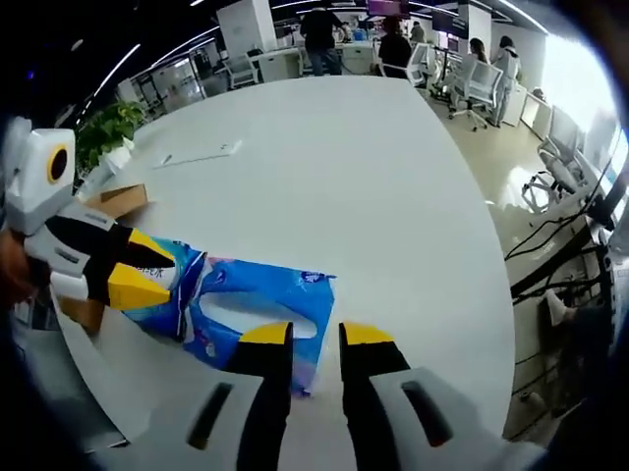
point 484,158 or point 400,194 in front - point 400,194
the pack at 251,299 z-depth - 14.2 cm
lens-to-point 296,261 distance - 21.7 cm
the pack at 251,299 ↔ point 189,87 distance - 581.3 cm
which nearer point 189,87 vs point 391,239 - point 391,239
camera depth of point 252,70 - 226.6 cm
